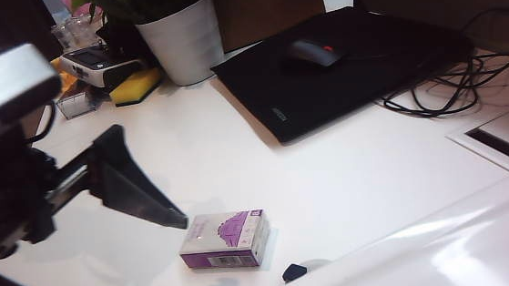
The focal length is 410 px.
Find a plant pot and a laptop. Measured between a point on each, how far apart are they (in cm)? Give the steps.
Plant pot: at (180, 33), depth ≈ 78.0 cm
Laptop: at (344, 61), depth ≈ 61.9 cm
Difference across the image ≈ 28.5 cm
Depth difference = 78.0 - 61.9 = 16.1 cm
Straight-line distance = √(difference across the image² + depth difference²) = √(28.5² + 16.1²) = 32.7 cm
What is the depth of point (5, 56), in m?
0.201
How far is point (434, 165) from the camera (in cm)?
40.9
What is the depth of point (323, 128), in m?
0.536
